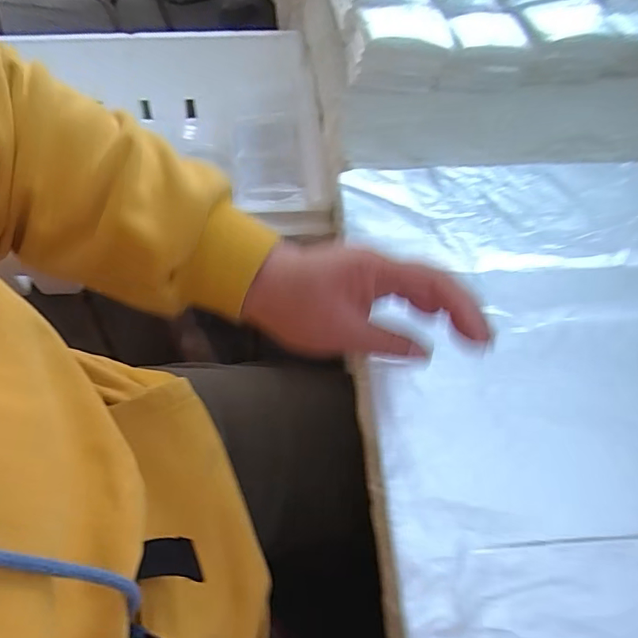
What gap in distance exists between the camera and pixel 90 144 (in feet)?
0.986

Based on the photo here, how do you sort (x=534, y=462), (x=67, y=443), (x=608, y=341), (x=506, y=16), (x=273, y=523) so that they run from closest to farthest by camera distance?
(x=67, y=443)
(x=534, y=462)
(x=608, y=341)
(x=273, y=523)
(x=506, y=16)

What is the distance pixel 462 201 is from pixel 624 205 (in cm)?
14.8

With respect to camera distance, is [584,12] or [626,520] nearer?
[626,520]

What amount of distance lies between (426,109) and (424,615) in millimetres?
454

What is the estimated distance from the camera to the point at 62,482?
20.5 cm

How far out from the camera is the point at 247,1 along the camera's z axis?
1.524 meters

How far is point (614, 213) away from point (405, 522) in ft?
1.122

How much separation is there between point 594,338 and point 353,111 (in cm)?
30.9

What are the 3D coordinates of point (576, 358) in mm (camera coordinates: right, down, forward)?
(197, 32, 413)

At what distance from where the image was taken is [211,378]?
1.569ft

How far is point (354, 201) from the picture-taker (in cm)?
46.6

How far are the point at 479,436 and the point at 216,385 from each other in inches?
9.35

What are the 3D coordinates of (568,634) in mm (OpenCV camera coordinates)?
(152, 195, 320)

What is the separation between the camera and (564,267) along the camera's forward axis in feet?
1.482

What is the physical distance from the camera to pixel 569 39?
0.523m

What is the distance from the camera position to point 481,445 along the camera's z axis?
1.232 ft

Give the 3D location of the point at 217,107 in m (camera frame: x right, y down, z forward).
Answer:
(-0.151, -0.303, 0.722)

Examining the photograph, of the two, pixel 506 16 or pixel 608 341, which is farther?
pixel 506 16

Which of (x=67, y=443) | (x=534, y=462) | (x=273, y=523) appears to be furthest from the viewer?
(x=273, y=523)

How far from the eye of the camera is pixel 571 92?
552 mm

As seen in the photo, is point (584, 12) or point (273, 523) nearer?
point (273, 523)

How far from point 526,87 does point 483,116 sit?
0.056 metres
